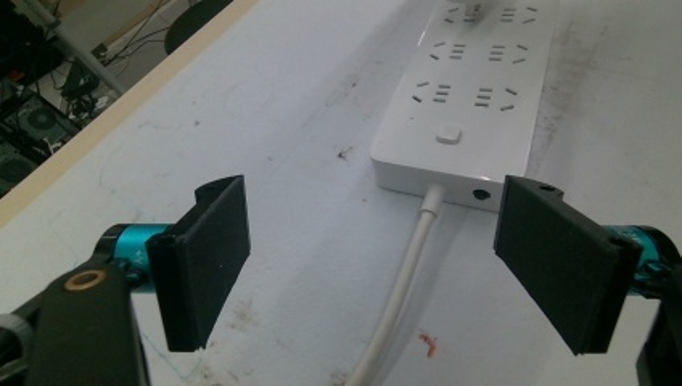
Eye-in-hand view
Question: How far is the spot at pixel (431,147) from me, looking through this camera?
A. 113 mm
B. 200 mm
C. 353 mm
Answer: B

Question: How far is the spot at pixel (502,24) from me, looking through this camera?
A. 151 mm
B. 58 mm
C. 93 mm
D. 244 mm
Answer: D

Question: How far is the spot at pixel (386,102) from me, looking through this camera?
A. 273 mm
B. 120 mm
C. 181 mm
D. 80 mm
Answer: A

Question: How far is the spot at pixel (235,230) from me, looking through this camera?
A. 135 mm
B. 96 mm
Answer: B

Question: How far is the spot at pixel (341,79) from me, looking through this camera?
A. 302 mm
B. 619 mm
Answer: A

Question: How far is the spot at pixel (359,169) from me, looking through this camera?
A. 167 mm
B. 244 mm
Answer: B

